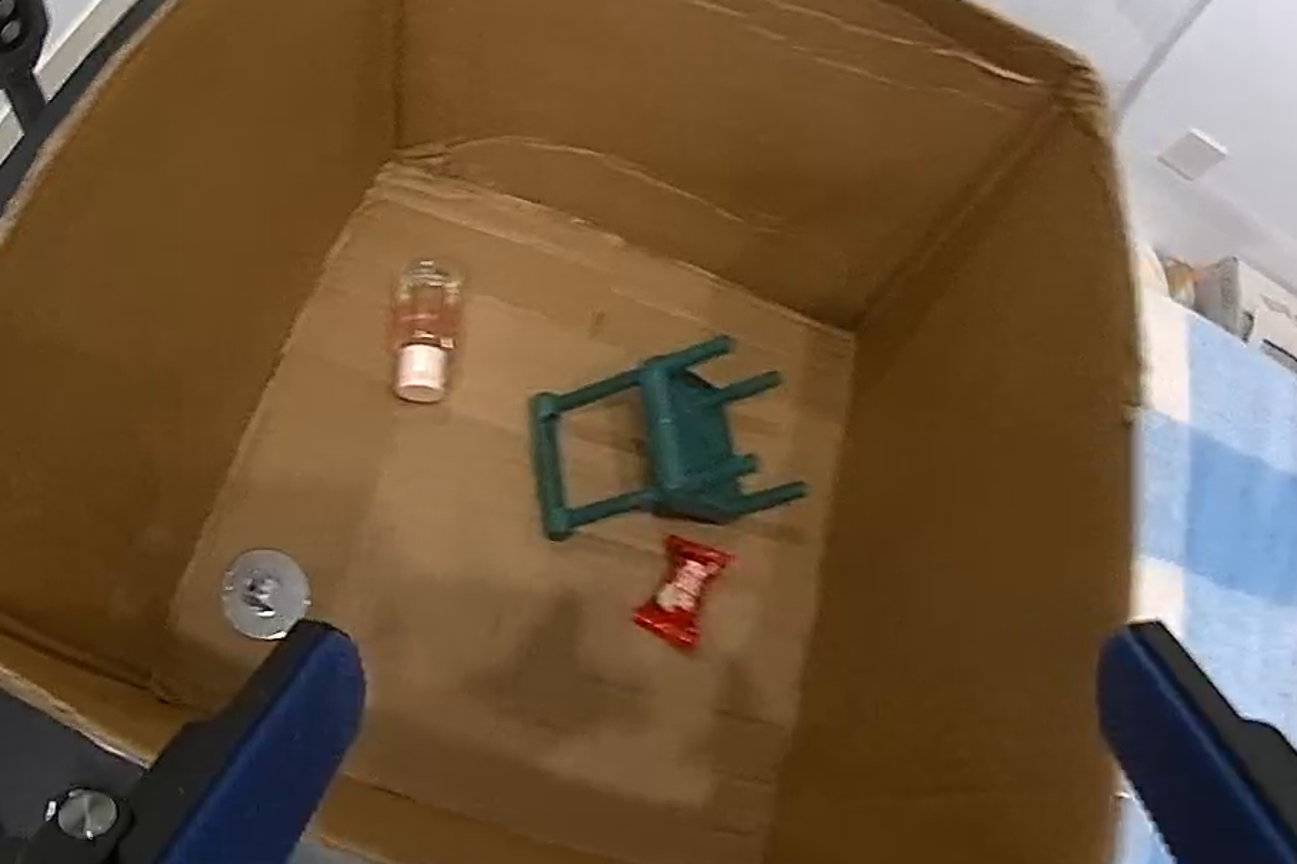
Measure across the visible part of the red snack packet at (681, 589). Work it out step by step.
Actual size ≈ 4.3 cm
Edges: (661, 636), (701, 543)
Size in pixels = √((701 − 661)² + (636 − 543)²) = 101 px
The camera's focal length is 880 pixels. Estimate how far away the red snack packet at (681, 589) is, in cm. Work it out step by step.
Depth = focal length × actual size ÷ size in pixels = 880 × 4.3 ÷ 101 = 37.5 cm
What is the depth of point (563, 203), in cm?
42.6
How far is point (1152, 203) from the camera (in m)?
1.429
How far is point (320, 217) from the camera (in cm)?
35.3
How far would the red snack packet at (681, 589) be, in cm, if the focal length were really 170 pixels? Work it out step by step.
Depth = focal length × actual size ÷ size in pixels = 170 × 4.3 ÷ 101 = 7.2 cm
